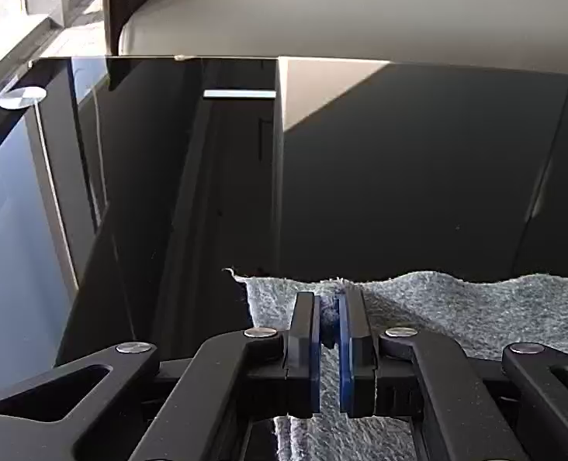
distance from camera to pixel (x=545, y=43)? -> 768 mm
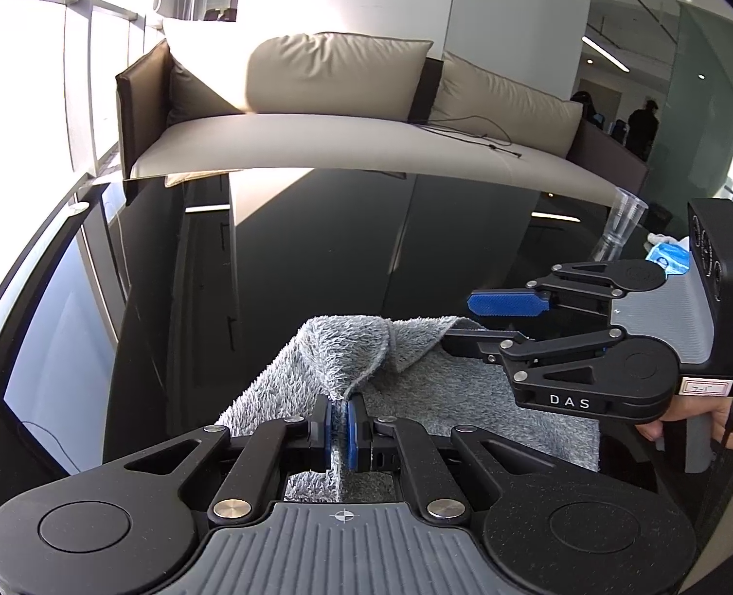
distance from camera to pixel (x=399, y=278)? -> 322 mm
